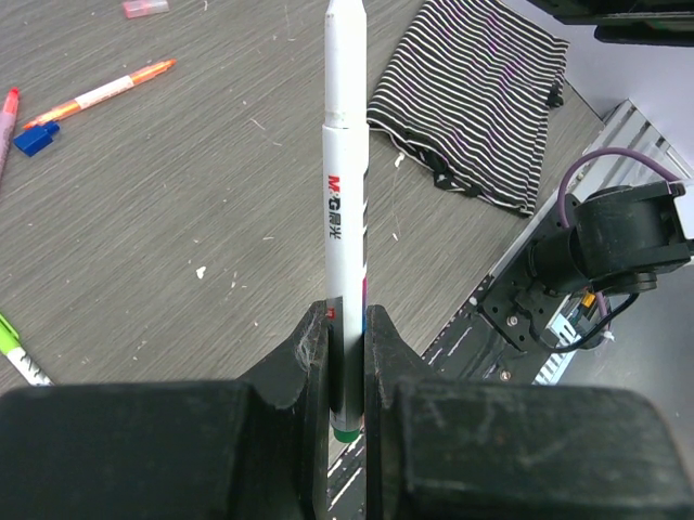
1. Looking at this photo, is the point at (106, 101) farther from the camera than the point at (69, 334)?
yes
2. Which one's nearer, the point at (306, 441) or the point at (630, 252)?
The closer one is the point at (306, 441).
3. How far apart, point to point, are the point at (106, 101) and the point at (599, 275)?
Somewhere around 44.6 cm.
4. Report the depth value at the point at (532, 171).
Around 49.0 cm.
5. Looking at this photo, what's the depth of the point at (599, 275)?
The depth is 35.4 cm.
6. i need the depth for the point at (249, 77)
Approximately 41.5 cm.
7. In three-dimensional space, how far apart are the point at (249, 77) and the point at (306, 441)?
Somewhere around 41.0 cm.
